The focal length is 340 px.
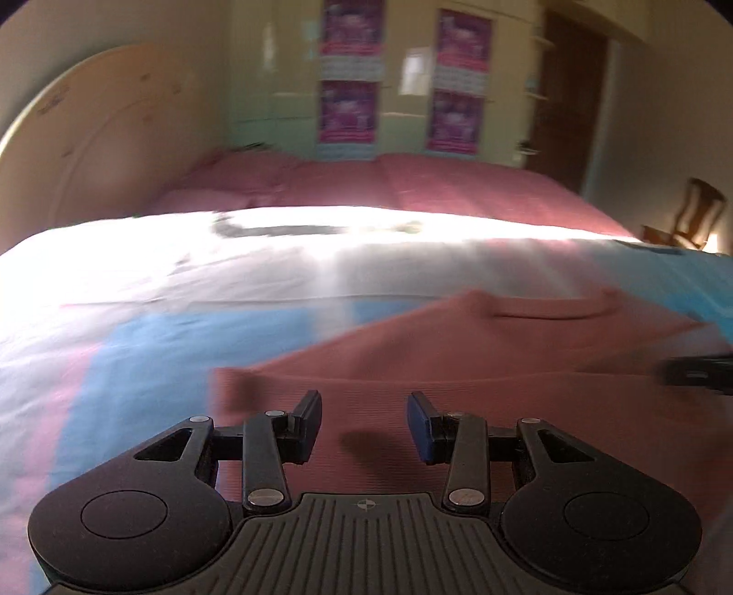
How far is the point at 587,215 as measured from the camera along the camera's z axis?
3.850 feet

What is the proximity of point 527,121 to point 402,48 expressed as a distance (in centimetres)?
136.1

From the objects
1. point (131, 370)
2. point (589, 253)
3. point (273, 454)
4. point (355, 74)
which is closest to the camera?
point (273, 454)

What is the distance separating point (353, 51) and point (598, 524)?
234.9 centimetres

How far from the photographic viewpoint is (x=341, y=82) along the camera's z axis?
1.79 meters

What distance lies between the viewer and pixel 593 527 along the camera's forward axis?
4.6 cm

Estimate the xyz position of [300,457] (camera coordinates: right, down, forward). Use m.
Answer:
(-0.021, 0.044, 0.102)

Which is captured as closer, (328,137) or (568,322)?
(568,322)

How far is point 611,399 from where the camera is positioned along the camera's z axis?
17.8 cm

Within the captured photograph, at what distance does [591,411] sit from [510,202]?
1143 mm

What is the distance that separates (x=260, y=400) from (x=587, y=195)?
382.9 cm

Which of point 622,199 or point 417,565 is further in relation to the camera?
point 622,199

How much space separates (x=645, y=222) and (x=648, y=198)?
22.4 centimetres

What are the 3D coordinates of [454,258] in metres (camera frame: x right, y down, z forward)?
(0.079, -0.055, 0.303)

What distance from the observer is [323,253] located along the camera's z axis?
0.29 meters

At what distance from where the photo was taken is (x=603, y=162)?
256.5cm

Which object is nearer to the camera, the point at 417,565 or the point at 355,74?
the point at 417,565

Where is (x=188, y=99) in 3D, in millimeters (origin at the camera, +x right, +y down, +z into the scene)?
(-784, -956, 1122)

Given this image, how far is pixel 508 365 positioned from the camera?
0.665 ft

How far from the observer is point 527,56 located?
1719mm

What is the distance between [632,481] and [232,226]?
35.8cm

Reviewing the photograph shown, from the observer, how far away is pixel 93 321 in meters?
0.20

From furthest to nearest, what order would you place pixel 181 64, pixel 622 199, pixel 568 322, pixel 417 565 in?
pixel 622 199 > pixel 181 64 > pixel 568 322 > pixel 417 565
